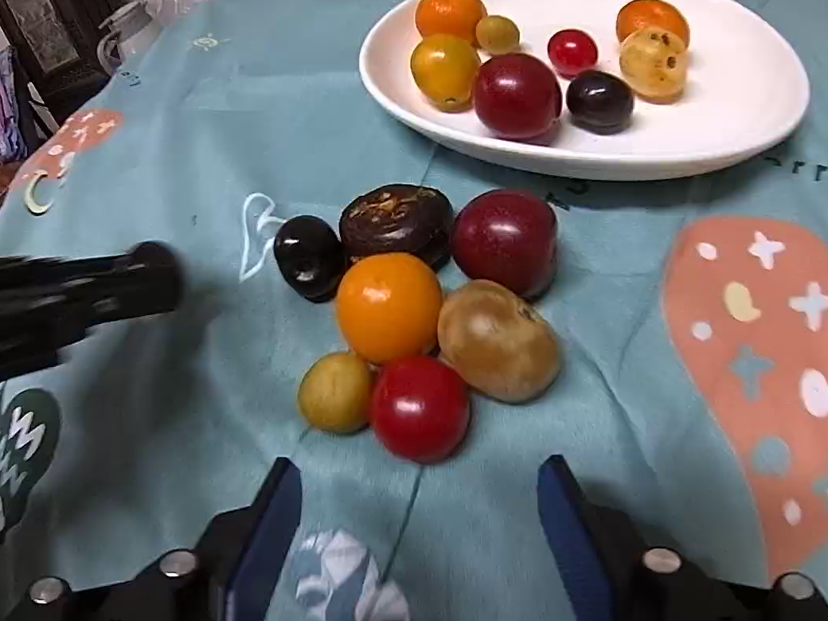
estimated width of the red tomato @ (422,395): 0.030 meters.
estimated width of the brownish fruit @ (493,337): 0.040 meters.
the white plate @ (745,97) distance from viewpoint: 0.197 meters.
depth to the orange fruit @ (391,294): 0.156 meters.
the brownish fruit @ (493,337) observed depth: 0.140 meters.
